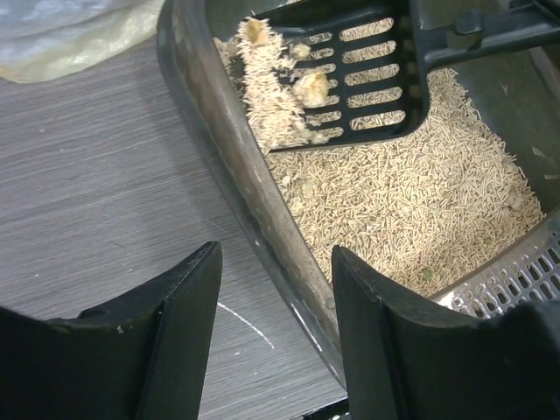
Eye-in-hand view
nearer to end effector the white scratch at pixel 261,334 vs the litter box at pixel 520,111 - the white scratch
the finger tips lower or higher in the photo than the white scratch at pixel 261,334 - higher
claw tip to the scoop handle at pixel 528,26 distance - 0.177 m
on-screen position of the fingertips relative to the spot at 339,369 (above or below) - above
